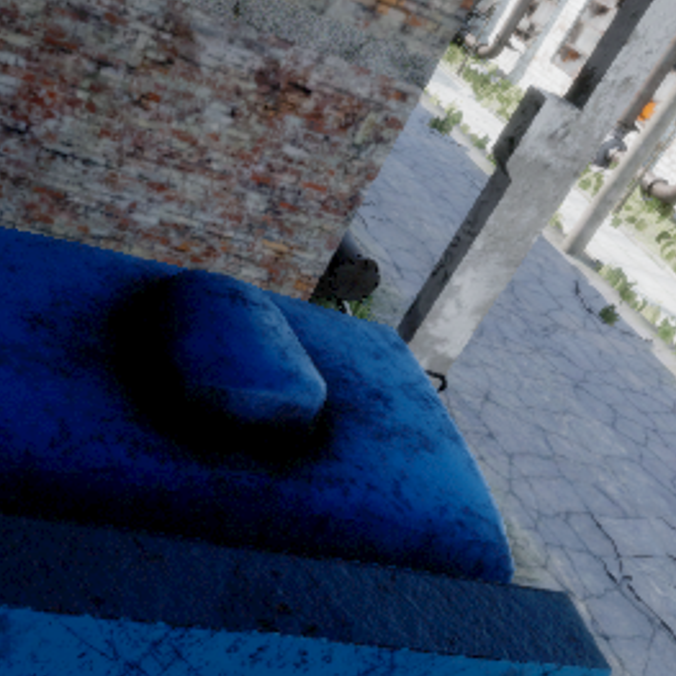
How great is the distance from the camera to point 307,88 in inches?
285

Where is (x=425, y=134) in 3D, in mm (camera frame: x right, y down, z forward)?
(2486, -6051, 24195)

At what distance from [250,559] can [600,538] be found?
9399 mm

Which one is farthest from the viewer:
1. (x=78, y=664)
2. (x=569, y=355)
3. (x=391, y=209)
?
(x=391, y=209)

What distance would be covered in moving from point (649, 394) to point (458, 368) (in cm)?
456

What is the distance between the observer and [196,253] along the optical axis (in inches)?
316

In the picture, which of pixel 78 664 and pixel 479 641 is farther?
pixel 479 641

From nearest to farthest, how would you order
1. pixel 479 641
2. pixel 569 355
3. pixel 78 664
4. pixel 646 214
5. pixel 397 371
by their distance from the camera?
pixel 78 664, pixel 479 641, pixel 397 371, pixel 569 355, pixel 646 214

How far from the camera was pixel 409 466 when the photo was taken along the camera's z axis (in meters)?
4.01

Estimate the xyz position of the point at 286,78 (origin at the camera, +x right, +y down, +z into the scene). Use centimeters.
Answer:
(-46, -233, 711)

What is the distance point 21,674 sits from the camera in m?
2.59

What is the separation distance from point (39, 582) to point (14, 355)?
3.40 ft

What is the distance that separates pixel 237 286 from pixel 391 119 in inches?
168

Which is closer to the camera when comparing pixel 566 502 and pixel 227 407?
pixel 227 407

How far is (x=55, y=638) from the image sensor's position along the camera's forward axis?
8.41 ft

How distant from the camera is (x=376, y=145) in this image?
25.7 ft

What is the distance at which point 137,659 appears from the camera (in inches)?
107

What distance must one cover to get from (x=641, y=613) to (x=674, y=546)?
1813 millimetres

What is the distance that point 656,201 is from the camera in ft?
94.5

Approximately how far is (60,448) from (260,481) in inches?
33.1

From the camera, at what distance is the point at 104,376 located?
11.2ft

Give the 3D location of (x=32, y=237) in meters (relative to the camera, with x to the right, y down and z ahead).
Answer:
(-1.58, -0.51, 4.02)

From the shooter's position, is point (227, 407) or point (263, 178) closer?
point (227, 407)
